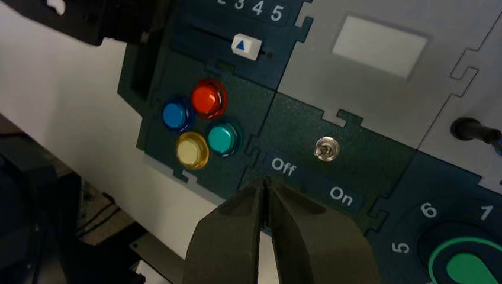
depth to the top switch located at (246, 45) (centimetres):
17
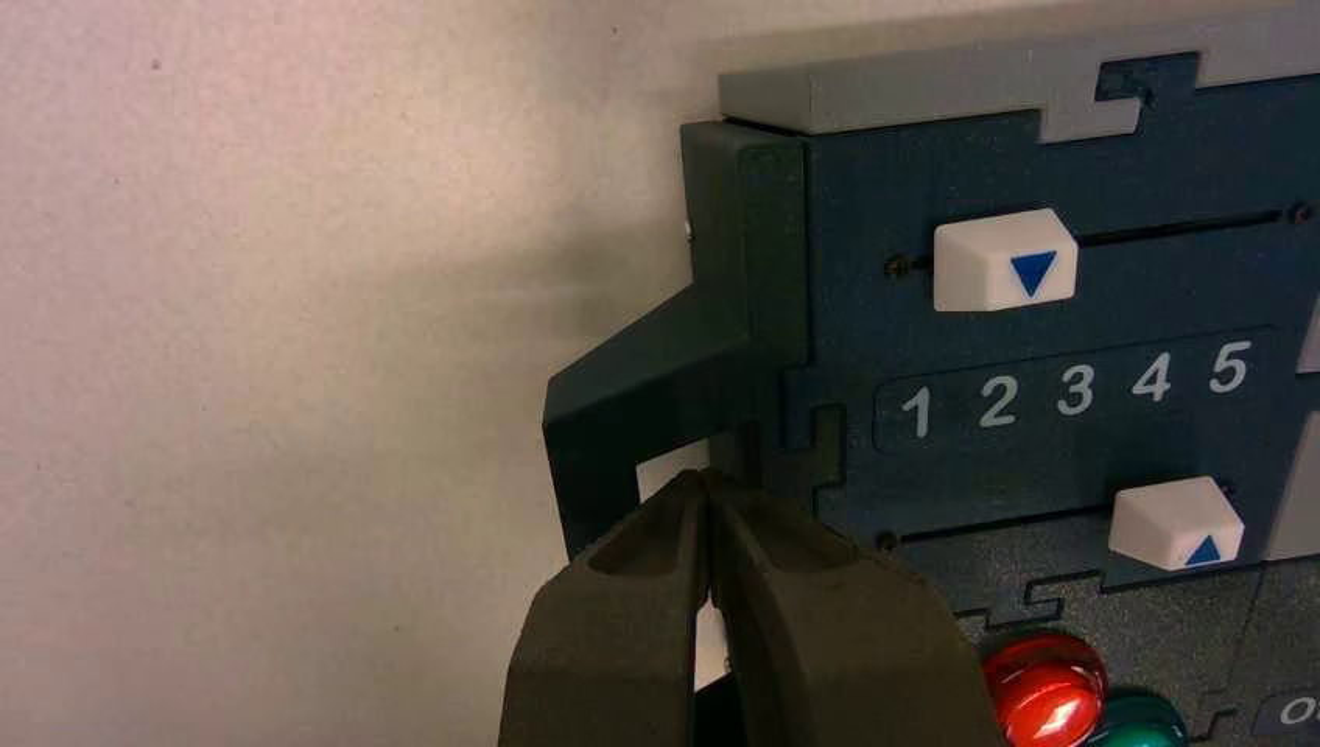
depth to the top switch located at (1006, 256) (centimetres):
9
